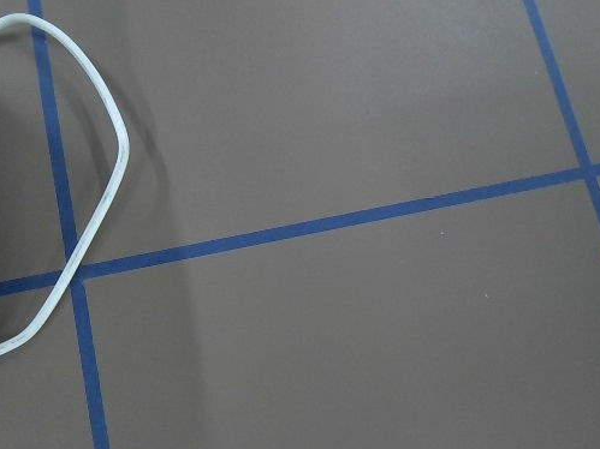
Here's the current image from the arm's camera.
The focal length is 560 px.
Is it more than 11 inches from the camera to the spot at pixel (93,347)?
yes
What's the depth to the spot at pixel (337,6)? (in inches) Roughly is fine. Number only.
18
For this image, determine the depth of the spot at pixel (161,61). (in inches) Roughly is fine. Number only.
17
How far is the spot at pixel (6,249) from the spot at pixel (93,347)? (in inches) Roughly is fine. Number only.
4
